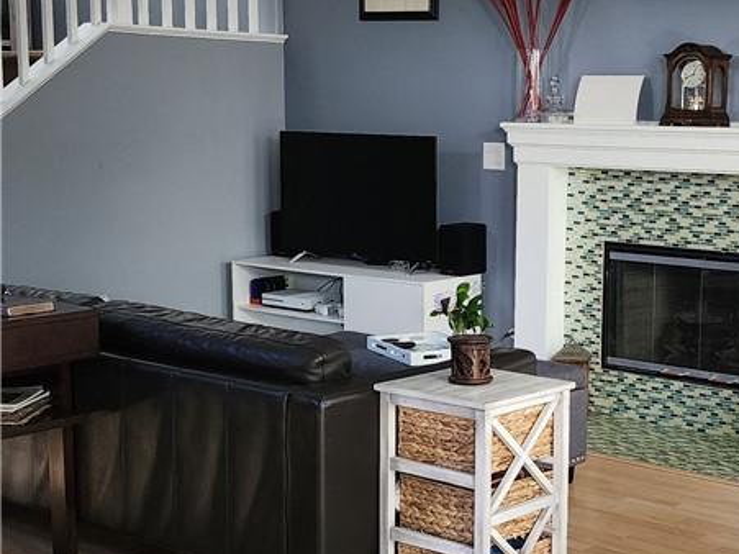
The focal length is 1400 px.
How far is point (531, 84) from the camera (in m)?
5.723
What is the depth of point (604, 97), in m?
5.461
